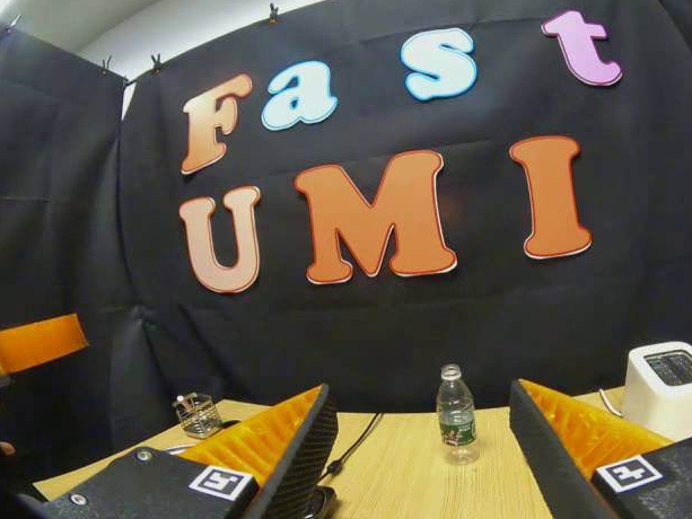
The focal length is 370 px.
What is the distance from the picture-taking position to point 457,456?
1.588 feet

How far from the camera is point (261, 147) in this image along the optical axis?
0.880 meters

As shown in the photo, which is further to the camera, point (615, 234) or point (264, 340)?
point (264, 340)

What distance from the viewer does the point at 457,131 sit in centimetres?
71.9

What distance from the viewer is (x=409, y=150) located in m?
0.757

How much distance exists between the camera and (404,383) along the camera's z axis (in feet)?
2.555

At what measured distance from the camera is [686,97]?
0.499 m

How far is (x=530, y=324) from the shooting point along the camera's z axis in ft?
2.226

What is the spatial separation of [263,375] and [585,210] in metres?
0.902

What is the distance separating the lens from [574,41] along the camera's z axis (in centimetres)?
61.2

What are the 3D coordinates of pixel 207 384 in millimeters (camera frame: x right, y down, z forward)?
(-434, 426, 980)

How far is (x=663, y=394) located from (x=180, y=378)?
1189 millimetres

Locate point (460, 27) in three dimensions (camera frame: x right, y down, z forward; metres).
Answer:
(0.260, -0.668, 0.706)

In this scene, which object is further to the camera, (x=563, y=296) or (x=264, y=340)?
(x=264, y=340)

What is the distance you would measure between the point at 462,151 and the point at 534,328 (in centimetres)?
46.3

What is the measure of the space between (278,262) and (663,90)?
1087mm

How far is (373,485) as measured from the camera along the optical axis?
1.582 ft

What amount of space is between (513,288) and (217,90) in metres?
1.009

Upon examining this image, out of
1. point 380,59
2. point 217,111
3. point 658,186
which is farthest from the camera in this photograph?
point 217,111

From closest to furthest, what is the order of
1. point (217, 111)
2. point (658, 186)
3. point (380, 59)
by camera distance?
point (658, 186) → point (380, 59) → point (217, 111)

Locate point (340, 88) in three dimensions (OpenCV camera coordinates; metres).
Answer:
(-0.031, -0.480, 0.814)

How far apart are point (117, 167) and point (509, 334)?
1306mm

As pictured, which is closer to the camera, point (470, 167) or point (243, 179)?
point (470, 167)
